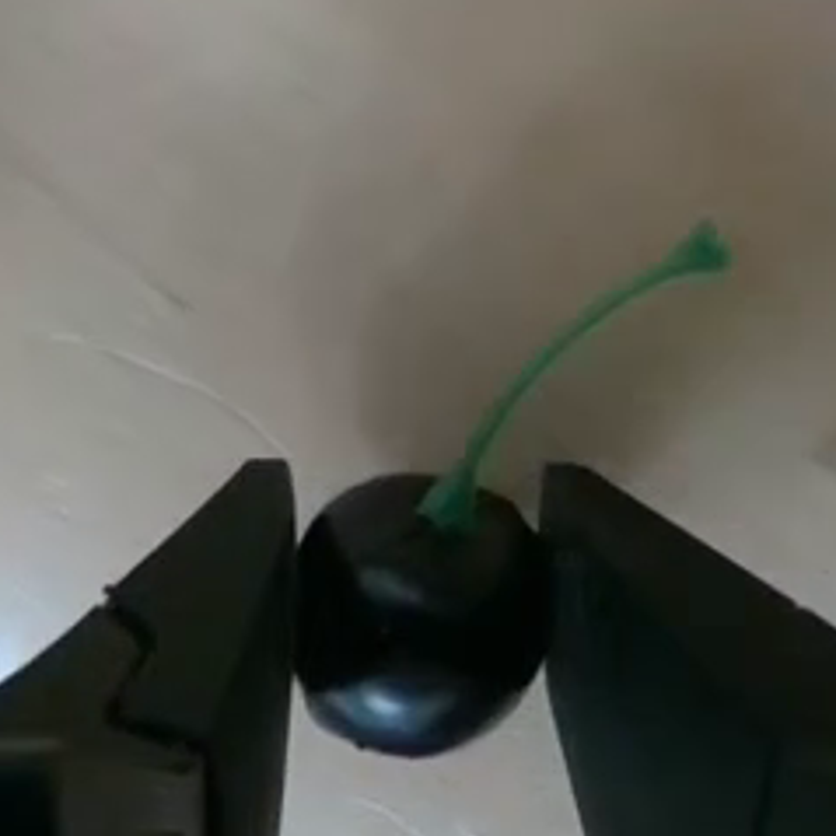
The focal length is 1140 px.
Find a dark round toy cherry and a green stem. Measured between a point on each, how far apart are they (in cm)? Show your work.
Dark round toy cherry: at (424, 599), depth: about 9.5 cm
Green stem: at (697, 257), depth: about 11.1 cm
Difference across the image: about 4.1 cm
Depth difference = 11.1 - 9.5 = 1.6 cm
Total distance = sqrt(difference across the image^2 + depth difference^2) = sqrt(4.1^2 + 1.6^2) = 4.4 cm
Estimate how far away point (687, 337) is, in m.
0.12
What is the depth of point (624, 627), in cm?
7.8
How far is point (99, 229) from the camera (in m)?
0.13
